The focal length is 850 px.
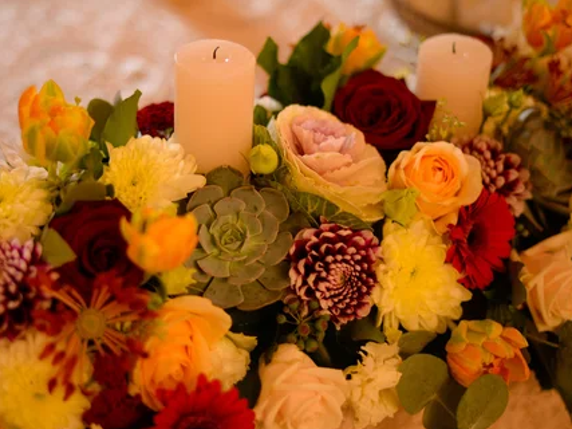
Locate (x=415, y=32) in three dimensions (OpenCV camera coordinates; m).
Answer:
(0.23, -0.32, 1.53)

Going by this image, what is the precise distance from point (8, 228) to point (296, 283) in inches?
9.4

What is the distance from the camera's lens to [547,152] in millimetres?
929

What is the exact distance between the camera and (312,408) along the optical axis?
0.72m

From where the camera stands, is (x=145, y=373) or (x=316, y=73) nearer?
(x=145, y=373)

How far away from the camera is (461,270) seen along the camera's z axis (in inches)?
31.2

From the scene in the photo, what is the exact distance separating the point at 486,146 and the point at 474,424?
0.28 metres

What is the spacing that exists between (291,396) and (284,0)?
1.08 m

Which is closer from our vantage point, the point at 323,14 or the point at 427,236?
the point at 427,236

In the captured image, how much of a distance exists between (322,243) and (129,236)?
0.20 meters

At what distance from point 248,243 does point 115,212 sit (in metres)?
0.11

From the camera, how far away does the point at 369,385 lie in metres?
0.76

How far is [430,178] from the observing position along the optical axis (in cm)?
78

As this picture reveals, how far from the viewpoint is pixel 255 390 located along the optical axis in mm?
732

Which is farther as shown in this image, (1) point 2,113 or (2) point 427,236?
(1) point 2,113

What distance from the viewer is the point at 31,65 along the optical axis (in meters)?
1.35

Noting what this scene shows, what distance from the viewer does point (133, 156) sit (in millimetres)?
692

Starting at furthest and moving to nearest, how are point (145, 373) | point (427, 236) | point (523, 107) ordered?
1. point (523, 107)
2. point (427, 236)
3. point (145, 373)

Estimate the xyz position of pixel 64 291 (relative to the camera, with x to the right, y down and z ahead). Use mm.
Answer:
(-161, 56, 616)

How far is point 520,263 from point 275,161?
28 cm

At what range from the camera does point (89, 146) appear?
705mm

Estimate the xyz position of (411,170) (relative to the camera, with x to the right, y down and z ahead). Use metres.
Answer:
(0.11, -0.04, 0.78)

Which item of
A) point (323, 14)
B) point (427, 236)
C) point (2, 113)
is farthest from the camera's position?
point (323, 14)
